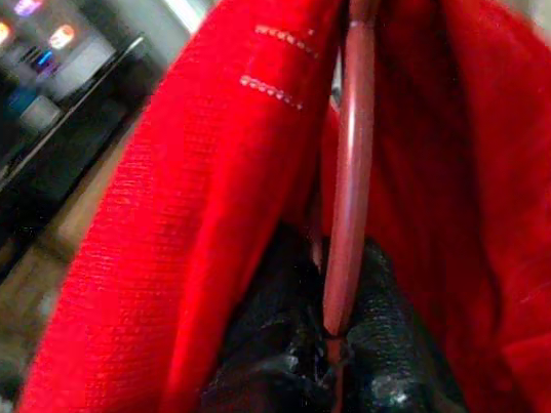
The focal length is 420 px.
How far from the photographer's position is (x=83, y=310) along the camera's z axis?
2.63 inches

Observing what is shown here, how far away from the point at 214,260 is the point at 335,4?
49mm

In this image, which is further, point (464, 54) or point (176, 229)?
point (464, 54)

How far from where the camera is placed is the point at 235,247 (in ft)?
0.218

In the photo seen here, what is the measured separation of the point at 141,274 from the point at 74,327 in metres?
0.013

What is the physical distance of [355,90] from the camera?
0.211ft

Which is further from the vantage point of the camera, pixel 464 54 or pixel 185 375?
pixel 464 54

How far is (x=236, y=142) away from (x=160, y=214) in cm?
1.6

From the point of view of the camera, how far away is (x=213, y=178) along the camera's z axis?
2.59 inches

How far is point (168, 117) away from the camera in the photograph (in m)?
0.068

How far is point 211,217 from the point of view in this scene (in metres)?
0.066

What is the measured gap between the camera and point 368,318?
6.3cm

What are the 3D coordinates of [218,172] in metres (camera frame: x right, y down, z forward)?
(-0.009, -0.005, 0.066)

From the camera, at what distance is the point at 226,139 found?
2.63 inches

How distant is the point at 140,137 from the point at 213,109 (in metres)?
0.013

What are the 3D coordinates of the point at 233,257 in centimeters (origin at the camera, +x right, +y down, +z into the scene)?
(-0.7, 0.8, 6.6)

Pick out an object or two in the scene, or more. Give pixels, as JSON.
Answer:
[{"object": "red hanger", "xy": [348, 169]}]
